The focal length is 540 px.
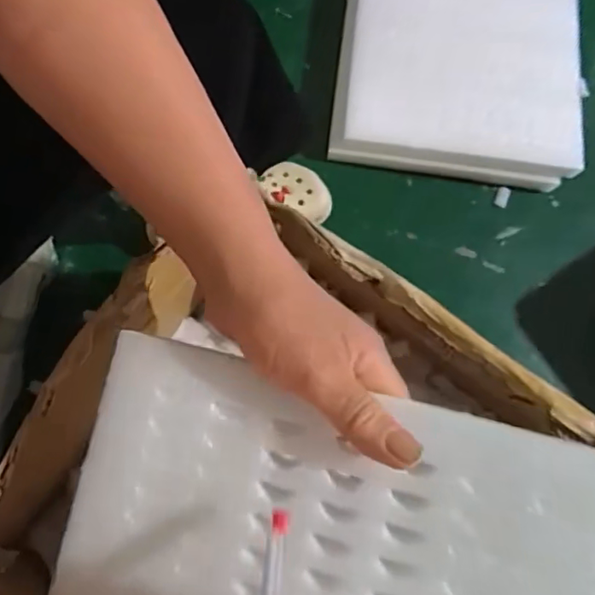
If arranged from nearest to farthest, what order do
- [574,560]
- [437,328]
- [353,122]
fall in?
1. [574,560]
2. [437,328]
3. [353,122]

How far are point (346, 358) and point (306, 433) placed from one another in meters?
0.046

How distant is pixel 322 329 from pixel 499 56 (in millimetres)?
719

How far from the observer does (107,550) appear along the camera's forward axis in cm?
28.0

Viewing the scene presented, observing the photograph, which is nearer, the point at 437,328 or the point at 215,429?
the point at 215,429

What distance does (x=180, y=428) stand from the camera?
27.9 cm

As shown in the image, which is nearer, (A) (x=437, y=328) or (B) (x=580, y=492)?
(B) (x=580, y=492)

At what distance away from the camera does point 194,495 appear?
0.915 feet

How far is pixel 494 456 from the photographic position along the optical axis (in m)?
0.268

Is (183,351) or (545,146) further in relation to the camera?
(545,146)

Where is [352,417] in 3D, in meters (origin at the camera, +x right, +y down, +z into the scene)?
(0.024, 0.052, 0.253)

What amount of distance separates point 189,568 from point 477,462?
0.478 ft

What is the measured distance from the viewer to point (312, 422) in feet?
0.925

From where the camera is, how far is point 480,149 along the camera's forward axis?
0.753 metres

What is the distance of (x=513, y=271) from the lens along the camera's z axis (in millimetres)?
794

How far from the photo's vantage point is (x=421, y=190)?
800 millimetres

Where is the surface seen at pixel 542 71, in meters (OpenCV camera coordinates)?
(0.358, -0.334, 0.791)

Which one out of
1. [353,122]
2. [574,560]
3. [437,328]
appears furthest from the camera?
[353,122]

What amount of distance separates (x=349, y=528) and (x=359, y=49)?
729 mm

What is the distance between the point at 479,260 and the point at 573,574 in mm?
582

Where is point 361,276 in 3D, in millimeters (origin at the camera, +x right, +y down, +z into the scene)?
(42, -16, 371)

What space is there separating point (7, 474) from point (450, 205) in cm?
66.6

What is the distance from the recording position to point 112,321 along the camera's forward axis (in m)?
0.351
